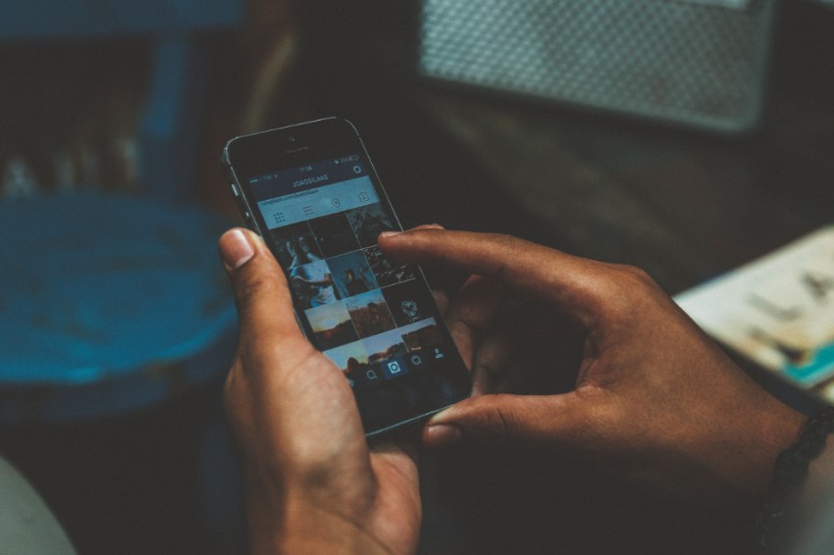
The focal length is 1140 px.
> How much is the width of the black iphone seen at (346,268) (cm)?
5 cm
> What is the length of the black iphone seen at (346,268) at its widest or tallest, whichever is longer (cm)?
12 cm
> How much distance separates the camera from the beaded bracelet seen at (797,471) (cm)?
42 cm
> distance from the beaded bracelet seen at (797,471) to the black iphone seen at (346,268) (cm)?
18 cm
